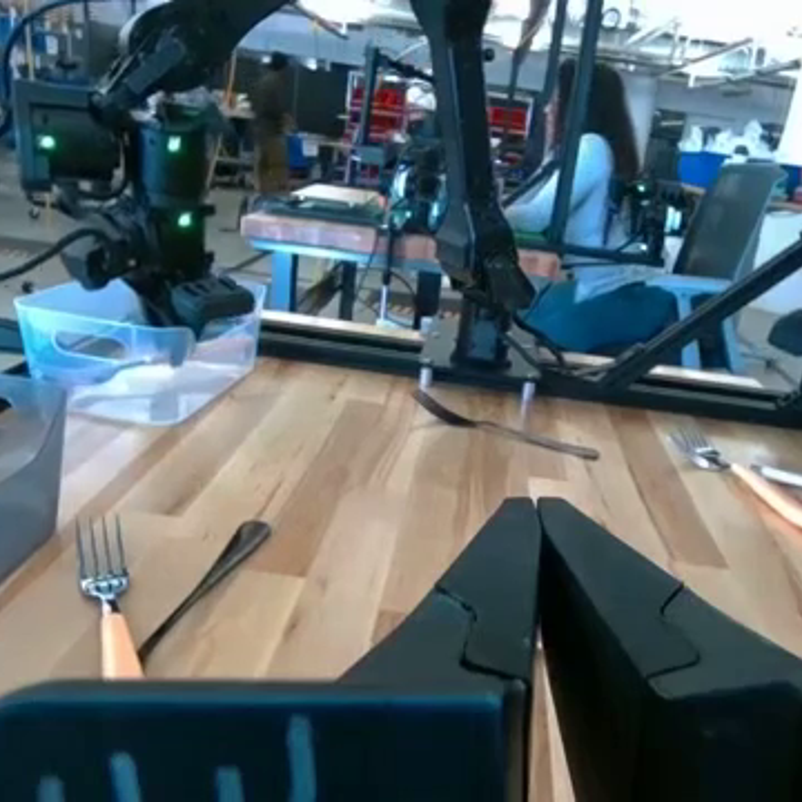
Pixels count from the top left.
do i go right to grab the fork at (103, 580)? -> nope
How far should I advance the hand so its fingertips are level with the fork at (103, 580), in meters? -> 0.23
